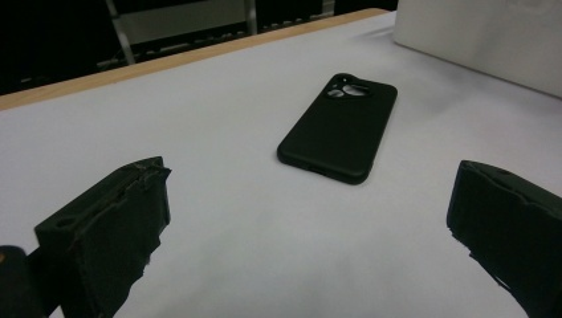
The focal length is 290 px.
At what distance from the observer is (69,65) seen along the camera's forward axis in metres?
1.48

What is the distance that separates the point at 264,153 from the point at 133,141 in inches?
4.90

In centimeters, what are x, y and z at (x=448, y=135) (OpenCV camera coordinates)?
(15.8, -2.2, 26.9)

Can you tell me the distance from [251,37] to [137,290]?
479 mm

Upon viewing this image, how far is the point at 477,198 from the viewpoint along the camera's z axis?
0.262 ft

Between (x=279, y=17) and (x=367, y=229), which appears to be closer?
(x=367, y=229)

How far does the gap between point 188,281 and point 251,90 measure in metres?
0.23

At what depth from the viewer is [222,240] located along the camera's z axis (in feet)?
0.61

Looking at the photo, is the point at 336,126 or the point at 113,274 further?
the point at 336,126

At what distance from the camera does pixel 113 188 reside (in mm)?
68

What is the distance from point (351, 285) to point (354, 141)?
0.408ft

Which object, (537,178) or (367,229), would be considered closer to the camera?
(367,229)

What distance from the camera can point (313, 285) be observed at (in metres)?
0.16

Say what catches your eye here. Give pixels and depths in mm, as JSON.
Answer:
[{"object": "phone", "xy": [341, 126], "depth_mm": 264}]

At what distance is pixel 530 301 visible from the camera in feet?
0.22

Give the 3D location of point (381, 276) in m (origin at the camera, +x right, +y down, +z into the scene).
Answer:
(0.058, 0.068, 0.167)

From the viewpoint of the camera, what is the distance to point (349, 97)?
0.30 meters

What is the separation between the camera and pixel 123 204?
2.61 inches
